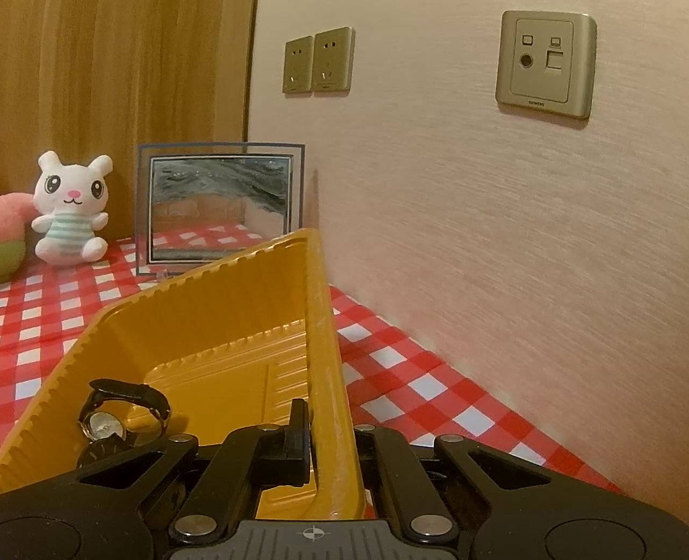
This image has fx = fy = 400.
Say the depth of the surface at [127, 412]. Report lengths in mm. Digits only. 228
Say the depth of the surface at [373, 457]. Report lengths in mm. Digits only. 86
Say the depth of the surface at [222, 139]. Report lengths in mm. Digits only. 670
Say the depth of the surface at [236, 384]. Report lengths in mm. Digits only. 246
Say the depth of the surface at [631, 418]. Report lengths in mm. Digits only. 224
